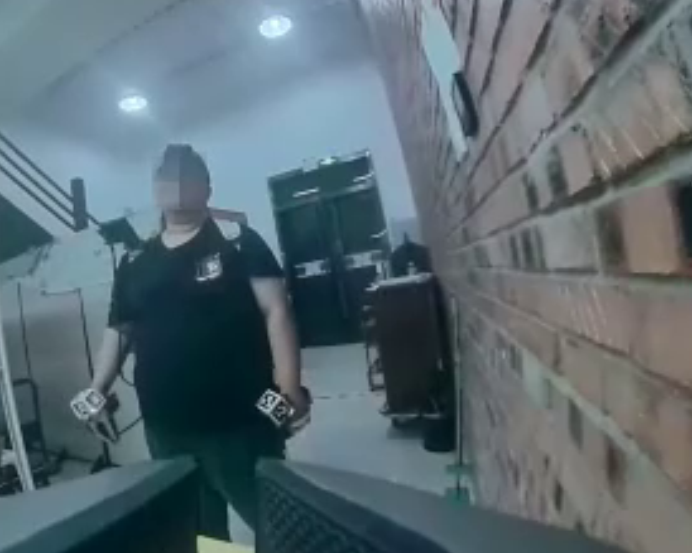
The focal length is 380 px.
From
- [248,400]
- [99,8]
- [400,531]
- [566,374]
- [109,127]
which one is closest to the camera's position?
[400,531]

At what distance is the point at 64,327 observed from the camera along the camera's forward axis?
229.2 cm

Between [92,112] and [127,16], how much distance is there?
4053 mm

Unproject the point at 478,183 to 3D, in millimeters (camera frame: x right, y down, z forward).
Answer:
(251, -170, 721)

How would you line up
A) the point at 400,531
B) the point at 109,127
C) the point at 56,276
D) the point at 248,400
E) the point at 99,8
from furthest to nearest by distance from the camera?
1. the point at 109,127
2. the point at 56,276
3. the point at 99,8
4. the point at 248,400
5. the point at 400,531

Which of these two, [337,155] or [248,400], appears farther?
[337,155]

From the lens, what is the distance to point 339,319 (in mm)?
5036

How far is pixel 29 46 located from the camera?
116.2 cm

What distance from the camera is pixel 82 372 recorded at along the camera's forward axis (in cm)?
226.7

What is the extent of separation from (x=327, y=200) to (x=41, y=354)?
3.844m

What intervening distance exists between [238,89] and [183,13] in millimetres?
1319

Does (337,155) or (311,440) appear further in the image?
(337,155)

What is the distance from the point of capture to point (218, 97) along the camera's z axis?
15.957 ft

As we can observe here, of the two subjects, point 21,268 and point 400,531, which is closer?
point 400,531

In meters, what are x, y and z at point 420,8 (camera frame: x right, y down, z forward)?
(0.184, -0.551, 0.729)

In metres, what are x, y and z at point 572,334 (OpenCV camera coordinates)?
(0.228, 0.057, 0.379)

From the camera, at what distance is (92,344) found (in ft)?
7.323

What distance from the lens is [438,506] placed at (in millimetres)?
78

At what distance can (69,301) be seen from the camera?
7.458 ft

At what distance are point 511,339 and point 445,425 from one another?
71.69 inches

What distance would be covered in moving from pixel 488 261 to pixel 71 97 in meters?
5.645

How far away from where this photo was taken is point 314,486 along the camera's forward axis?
0.087m

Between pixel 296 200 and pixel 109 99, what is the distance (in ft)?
10.003
